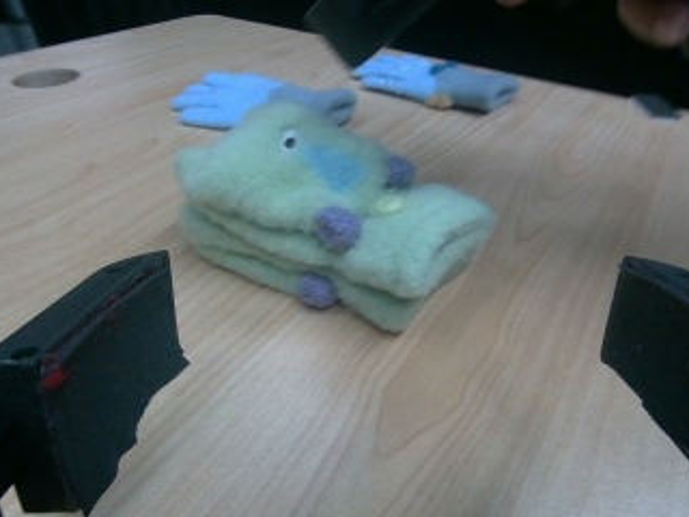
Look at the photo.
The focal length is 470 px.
farther from camera (point (612,134) vs the green glove at (332,216)):
point (612,134)
camera-to-point (328,401) distance:
14.8 cm
depth reading for point (653,306):
8.1 cm
